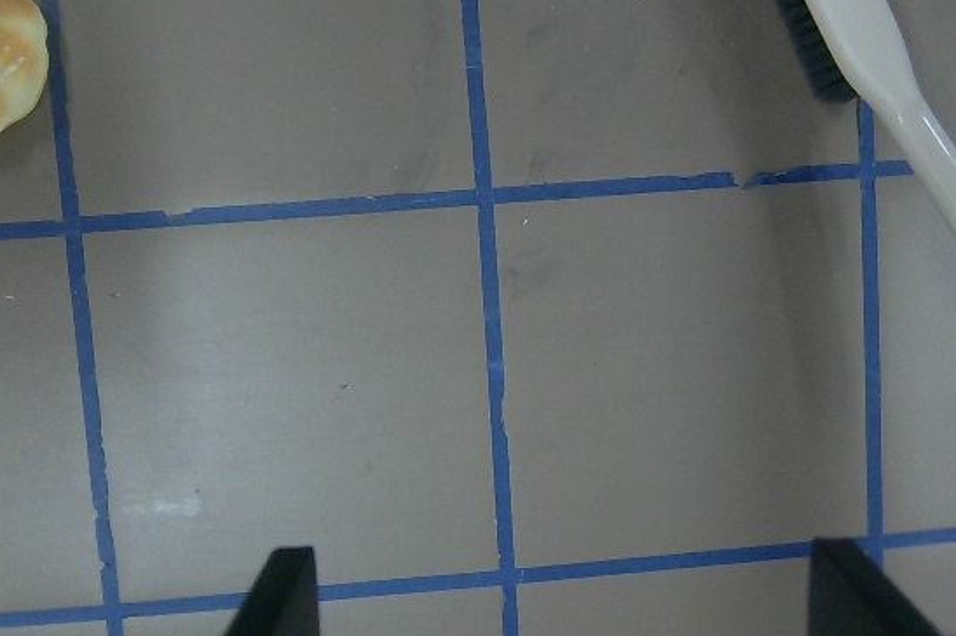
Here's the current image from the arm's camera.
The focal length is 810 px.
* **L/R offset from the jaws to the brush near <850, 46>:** right: 0.180 m
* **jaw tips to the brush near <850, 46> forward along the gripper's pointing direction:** 0.297 m
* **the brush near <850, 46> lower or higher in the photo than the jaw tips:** higher
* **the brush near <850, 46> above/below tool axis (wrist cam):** up: 0.154 m
